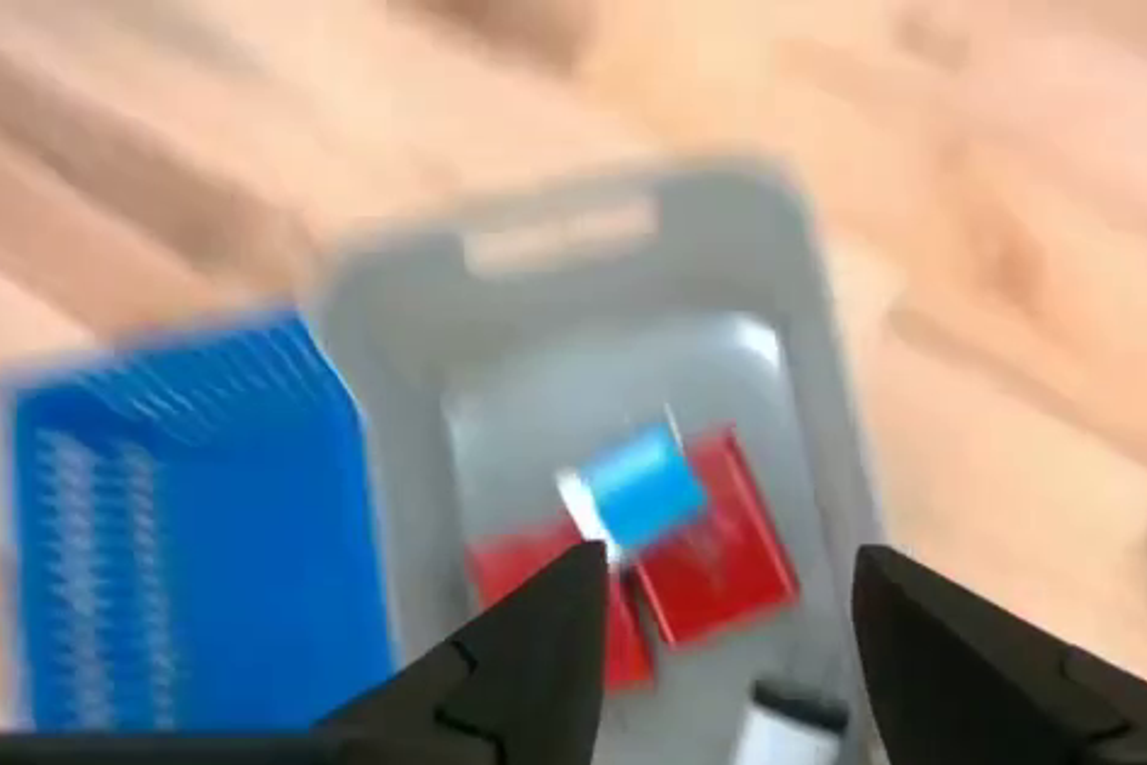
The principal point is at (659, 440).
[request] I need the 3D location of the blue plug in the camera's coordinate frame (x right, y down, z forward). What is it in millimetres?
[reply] (-5, 11, 217)
